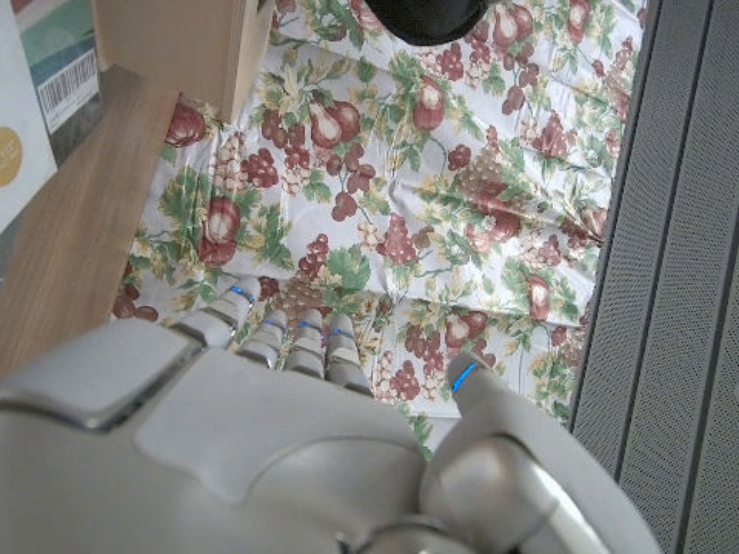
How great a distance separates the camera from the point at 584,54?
0.752m

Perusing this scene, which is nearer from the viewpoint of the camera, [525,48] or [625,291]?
[525,48]

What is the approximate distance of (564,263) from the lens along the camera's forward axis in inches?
30.23

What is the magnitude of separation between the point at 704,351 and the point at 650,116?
0.814m

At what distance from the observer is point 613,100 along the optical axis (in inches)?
30.67

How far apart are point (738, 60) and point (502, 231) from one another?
1.225 metres

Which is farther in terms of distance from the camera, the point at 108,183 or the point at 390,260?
the point at 390,260

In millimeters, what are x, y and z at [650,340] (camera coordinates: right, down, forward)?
(1002, 213, 1227)

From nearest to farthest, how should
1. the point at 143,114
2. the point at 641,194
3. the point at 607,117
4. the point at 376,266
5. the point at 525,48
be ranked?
1. the point at 143,114
2. the point at 376,266
3. the point at 525,48
4. the point at 607,117
5. the point at 641,194

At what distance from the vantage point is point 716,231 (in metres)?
1.152

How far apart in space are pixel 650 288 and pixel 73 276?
1.600 meters

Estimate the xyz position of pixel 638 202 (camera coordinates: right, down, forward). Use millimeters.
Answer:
(1012, -258, 1313)

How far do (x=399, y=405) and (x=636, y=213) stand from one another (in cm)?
125.6

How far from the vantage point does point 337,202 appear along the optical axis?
60.2 cm

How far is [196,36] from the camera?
26.4 cm

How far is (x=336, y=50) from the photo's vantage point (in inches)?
22.31

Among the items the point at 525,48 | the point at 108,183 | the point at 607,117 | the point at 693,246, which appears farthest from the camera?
the point at 693,246

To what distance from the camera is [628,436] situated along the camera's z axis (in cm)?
122.7

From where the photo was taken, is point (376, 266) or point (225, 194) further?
point (376, 266)

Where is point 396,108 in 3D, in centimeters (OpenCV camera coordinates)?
(4.6, -27.2, 61.0)

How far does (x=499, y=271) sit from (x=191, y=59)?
607 millimetres

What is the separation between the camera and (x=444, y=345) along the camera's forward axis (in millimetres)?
668

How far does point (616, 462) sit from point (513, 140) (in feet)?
3.912
